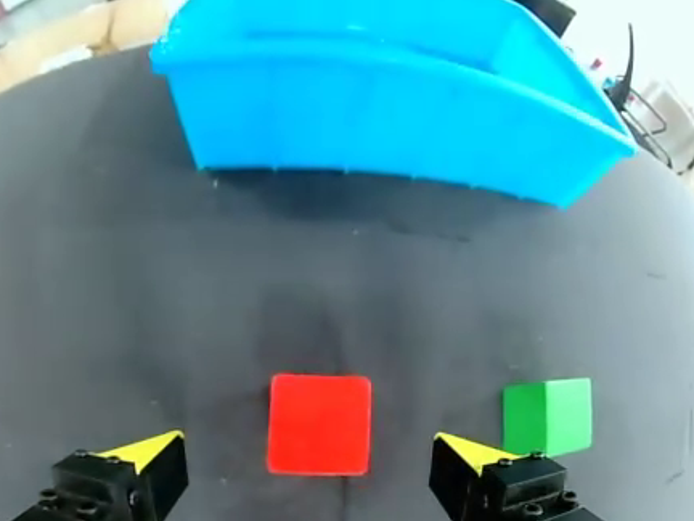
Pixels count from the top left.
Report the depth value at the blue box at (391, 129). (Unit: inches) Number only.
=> 5.5
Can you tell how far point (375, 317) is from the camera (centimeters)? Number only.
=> 13.5
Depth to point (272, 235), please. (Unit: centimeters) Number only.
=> 14.4
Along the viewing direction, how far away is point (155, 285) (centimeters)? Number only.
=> 12.6
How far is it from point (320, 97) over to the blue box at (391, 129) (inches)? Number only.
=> 1.3
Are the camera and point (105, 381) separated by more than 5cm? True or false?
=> true
